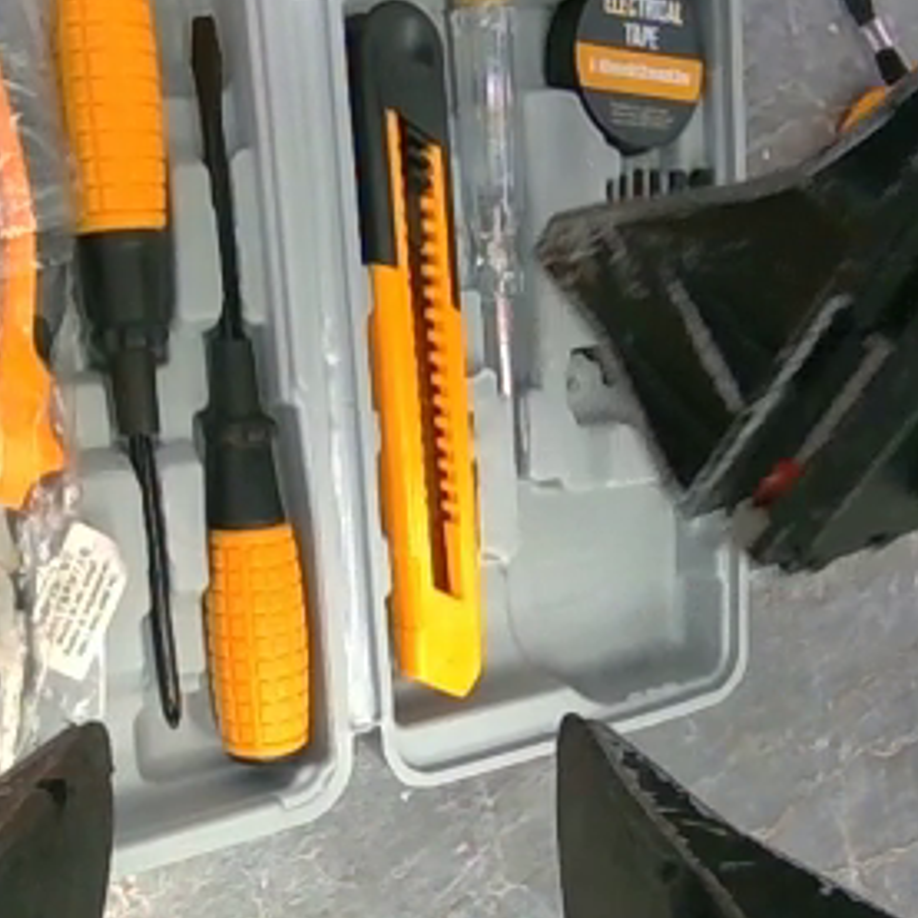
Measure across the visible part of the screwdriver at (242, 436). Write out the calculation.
Real size ≈ 16.0 cm
Edge pixels: (213, 20), (266, 761)
Size in the image = sqrt((266 - 213)^2 + (761 - 20)^2) = 743 px
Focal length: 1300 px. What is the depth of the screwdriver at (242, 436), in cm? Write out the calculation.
Distance from the camera = focal length * real size / size in the image = 1300 * 16.0 / 743 = 28.0 cm
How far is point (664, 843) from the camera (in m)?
0.105
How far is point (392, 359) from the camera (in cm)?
29.5
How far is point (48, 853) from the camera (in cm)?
11.6
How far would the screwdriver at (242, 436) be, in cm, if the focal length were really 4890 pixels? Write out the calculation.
Distance from the camera = focal length * real size / size in the image = 4890 * 16.0 / 743 = 105.3 cm
